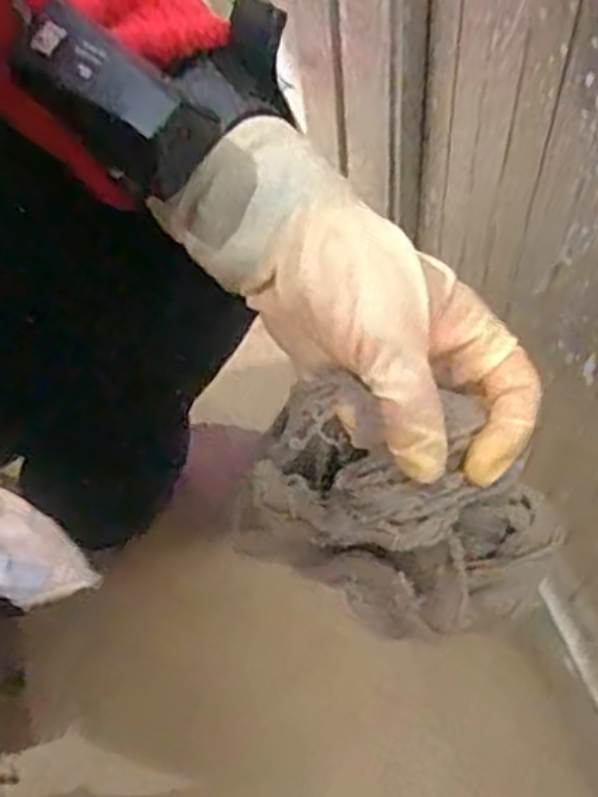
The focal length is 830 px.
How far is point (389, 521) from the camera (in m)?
0.297
